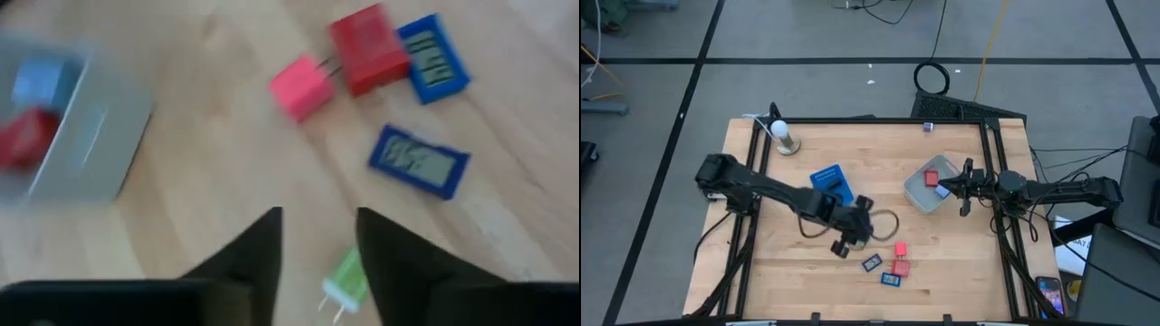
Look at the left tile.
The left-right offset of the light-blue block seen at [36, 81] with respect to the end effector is 10.5 in left.
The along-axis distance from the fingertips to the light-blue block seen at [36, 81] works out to 8.0 in.
